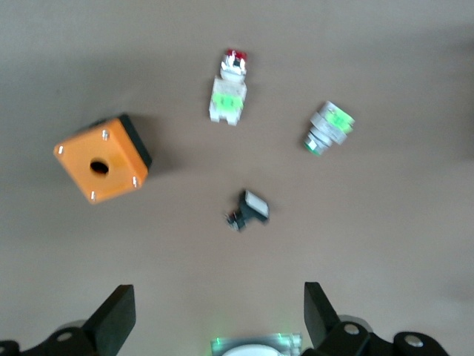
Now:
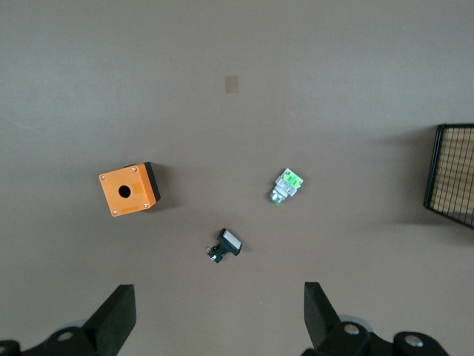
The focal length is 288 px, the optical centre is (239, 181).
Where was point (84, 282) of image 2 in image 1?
[78, 266]
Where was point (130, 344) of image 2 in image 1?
[149, 315]
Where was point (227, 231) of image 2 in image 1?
[249, 192]
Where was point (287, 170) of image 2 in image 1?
[330, 106]
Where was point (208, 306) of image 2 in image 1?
[232, 272]
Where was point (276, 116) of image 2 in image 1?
[314, 19]
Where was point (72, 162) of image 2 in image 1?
[11, 125]
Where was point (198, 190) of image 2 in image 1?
[203, 145]
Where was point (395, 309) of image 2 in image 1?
[444, 250]
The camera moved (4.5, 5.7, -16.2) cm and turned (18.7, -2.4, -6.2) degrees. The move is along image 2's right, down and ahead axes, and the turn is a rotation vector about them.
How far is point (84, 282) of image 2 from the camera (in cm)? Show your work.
In image 1: (78, 266)
Lens distortion: small
Without the rotation = (78, 266) rotated by (-18.7, 2.4, 6.2) degrees = (55, 358)
Shift in y = 358 - 282 = 76 px
Pixels from centre = 358 - 181 = 177 px
Depth = (focal length * move down - pixels from centre * move ahead) / shift = (288 * 5.7 - 177 * (-16.2)) / 76 = (1641.6 - (-2867.4)) / 76 = 4509 / 76 = 59.3 cm
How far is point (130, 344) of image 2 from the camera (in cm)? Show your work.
In image 1: (149, 315)
Lens distortion: small
Without the rotation = (149, 315) rotated by (-18.7, 2.4, 6.2) degrees = (119, 438)
Shift in y = 438 - 344 = 94 px
Pixels from centre = 438 - 181 = 257 px
Depth = (focal length * move down - pixels from centre * move ahead) / shift = (288 * 5.7 - 257 * (-16.2)) / 94 = (1641.6 - (-4163.4)) / 94 = 5805 / 94 = 61.8 cm
